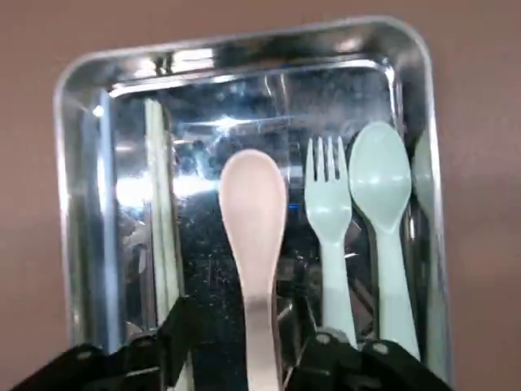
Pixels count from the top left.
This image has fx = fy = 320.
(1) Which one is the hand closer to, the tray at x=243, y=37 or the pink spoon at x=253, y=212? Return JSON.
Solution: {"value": "pink spoon"}
